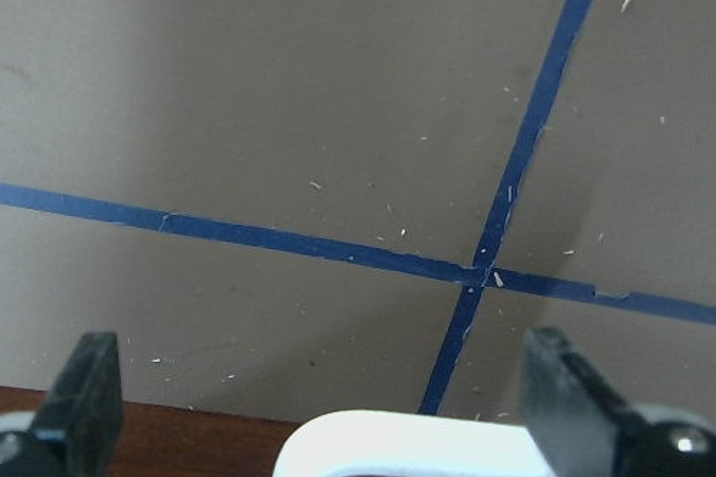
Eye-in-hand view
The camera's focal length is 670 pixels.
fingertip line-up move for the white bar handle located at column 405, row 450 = Right 2.1 centimeters and down 3.0 centimeters.
